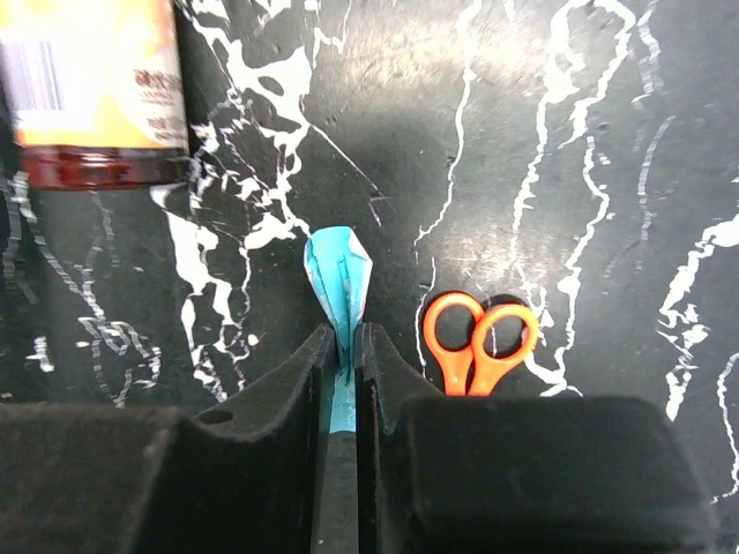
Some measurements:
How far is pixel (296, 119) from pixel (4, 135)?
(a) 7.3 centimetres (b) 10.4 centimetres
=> b
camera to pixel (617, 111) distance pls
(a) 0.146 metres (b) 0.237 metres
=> a
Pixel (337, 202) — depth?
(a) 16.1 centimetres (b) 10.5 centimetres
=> a
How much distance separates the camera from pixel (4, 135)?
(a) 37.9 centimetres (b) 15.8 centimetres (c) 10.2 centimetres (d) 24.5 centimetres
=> b
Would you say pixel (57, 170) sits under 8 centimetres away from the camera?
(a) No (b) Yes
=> a
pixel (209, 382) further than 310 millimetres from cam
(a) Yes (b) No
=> b
